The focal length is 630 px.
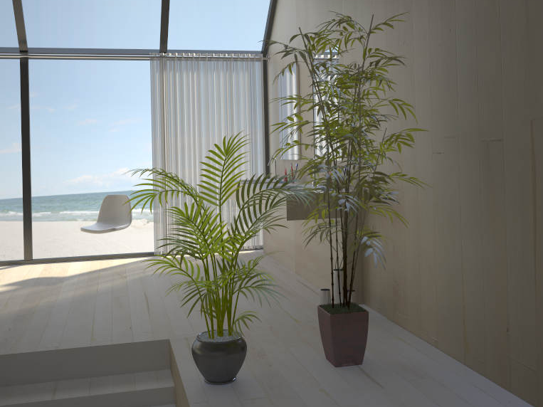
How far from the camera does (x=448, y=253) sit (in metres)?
3.24

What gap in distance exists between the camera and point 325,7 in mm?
4834

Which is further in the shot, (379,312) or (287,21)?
(287,21)

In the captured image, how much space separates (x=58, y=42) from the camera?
15783mm

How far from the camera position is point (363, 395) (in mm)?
2816

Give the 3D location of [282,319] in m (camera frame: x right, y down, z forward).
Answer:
(0.07, 0.73, 4.06)

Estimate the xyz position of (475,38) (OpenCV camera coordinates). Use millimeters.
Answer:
(946, -764, 2876)

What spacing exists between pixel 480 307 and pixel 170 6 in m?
14.9

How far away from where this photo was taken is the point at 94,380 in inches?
140

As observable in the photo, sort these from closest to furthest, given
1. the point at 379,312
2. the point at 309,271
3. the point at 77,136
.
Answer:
the point at 379,312 → the point at 309,271 → the point at 77,136

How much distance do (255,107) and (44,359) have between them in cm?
377

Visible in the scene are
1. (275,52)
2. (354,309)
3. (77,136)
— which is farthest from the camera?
(77,136)

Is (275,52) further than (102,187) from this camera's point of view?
No

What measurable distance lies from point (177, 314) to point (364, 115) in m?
1.91

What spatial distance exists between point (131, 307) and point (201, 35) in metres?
13.0

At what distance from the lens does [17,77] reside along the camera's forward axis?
1550 cm

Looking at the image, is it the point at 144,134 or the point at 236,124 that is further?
the point at 144,134

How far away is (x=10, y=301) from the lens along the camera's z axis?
4.74 metres

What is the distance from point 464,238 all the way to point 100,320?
236 centimetres

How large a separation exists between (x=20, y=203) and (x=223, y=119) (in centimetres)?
1087

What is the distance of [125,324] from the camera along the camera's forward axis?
4040mm

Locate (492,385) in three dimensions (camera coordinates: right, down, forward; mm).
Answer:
(981, 804, 2896)

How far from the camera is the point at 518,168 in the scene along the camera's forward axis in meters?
2.64
